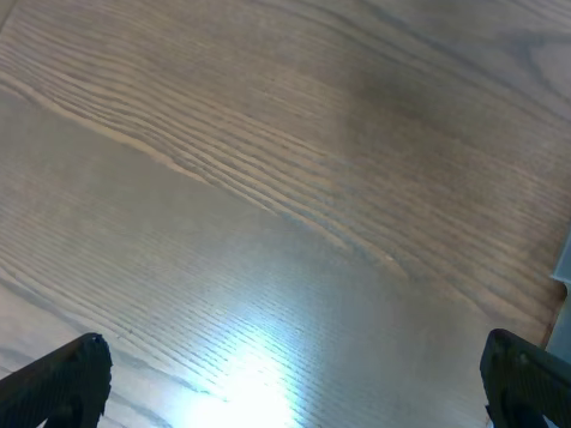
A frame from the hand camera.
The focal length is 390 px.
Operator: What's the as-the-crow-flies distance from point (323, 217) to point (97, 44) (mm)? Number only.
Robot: 313
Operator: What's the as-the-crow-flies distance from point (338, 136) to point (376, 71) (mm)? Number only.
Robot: 77
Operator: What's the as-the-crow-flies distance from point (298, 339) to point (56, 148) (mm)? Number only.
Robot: 329
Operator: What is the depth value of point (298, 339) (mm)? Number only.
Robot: 384
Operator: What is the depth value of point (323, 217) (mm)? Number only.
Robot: 390
